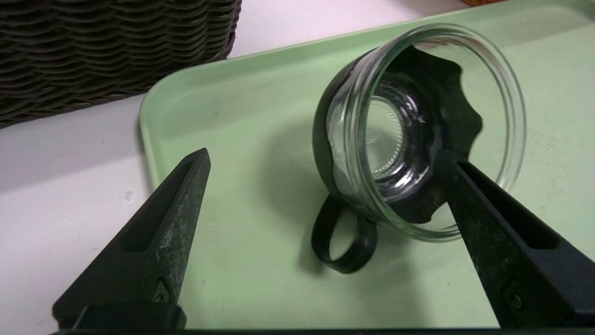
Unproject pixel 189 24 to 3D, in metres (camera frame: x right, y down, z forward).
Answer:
(-0.053, -0.071, 0.151)

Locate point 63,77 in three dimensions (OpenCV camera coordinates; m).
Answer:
(-0.117, -0.045, 0.150)

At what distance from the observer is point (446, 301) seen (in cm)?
12.6

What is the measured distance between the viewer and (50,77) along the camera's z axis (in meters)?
0.15

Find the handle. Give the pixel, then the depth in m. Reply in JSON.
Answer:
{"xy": [344, 241], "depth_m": 0.139}

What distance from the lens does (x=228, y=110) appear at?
0.18 m

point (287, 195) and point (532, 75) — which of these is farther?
point (532, 75)

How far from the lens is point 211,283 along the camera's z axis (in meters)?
0.12

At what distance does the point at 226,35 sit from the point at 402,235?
14.9 centimetres

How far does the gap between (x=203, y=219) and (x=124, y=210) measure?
3.9cm

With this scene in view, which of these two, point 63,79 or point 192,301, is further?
point 63,79

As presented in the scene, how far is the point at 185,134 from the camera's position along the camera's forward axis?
0.17 meters

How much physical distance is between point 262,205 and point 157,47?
10.1 cm

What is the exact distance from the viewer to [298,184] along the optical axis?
0.509 ft

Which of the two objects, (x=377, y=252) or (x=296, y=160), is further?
(x=296, y=160)

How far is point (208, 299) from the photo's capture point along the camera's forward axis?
12.1 centimetres

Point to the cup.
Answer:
(418, 130)

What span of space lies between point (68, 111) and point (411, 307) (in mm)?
206

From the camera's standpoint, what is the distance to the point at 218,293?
0.12 meters
